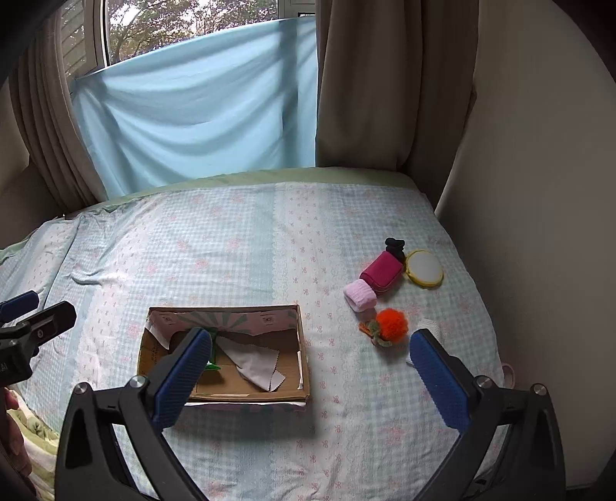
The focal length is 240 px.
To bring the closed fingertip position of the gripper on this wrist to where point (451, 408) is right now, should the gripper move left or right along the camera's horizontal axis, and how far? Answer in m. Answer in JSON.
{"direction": "right", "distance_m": 0.053}

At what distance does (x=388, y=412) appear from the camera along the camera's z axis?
0.373 metres

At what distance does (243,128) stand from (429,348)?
3.603 ft

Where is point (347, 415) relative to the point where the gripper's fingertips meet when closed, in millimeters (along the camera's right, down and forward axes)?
(73, 249, 246)

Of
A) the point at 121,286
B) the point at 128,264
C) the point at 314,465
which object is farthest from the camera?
the point at 128,264

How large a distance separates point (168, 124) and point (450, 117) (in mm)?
1195

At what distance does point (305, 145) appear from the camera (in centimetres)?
101.3

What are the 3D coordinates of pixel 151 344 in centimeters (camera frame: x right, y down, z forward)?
(-31.6, 16.3, 38.0)

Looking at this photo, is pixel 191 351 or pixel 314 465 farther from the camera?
pixel 314 465

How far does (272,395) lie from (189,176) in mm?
1130

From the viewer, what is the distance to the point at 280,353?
455mm

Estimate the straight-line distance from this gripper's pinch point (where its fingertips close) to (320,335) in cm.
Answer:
37.1

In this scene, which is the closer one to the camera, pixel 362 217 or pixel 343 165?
pixel 362 217

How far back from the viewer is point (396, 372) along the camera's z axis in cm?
42.2

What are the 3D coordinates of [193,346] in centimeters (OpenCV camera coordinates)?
(-5.0, 3.6, 9.0)

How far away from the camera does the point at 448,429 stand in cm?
32.9

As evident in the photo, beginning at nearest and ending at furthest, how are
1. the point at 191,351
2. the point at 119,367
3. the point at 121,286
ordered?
the point at 191,351 → the point at 119,367 → the point at 121,286

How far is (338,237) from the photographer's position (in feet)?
2.116

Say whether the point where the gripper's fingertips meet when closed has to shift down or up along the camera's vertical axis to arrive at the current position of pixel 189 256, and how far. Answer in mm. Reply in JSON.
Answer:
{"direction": "up", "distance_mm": 58}

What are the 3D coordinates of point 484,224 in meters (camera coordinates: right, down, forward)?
(0.613, -0.139, 0.650)

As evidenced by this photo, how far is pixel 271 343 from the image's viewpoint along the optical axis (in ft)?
1.533

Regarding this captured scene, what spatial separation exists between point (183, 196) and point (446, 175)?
1048 mm

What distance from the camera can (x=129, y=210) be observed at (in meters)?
0.744

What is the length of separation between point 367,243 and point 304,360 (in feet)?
1.255

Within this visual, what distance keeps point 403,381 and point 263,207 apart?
0.615 metres

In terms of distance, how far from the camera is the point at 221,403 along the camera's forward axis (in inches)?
12.05

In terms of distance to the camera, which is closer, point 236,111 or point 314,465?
point 314,465
